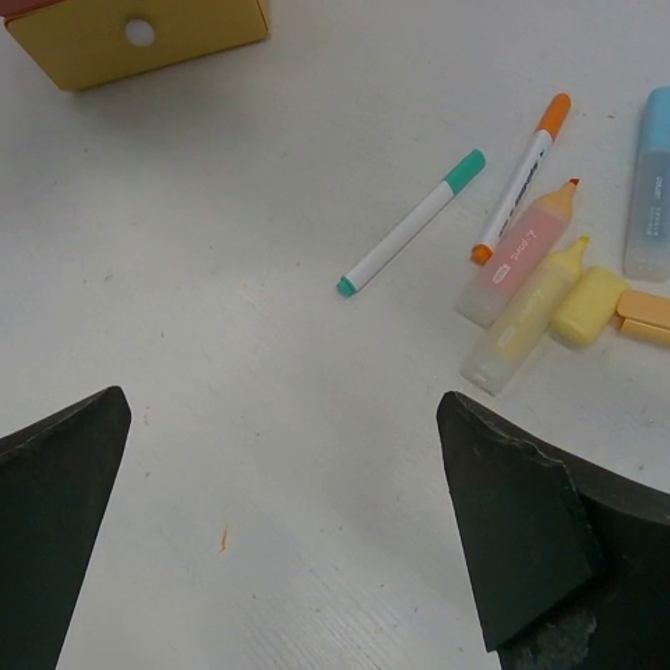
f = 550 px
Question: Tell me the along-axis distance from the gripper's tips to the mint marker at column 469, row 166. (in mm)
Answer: 215 millimeters

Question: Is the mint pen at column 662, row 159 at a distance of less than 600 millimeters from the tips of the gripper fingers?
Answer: yes

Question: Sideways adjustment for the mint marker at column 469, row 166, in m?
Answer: right by 0.106 meters

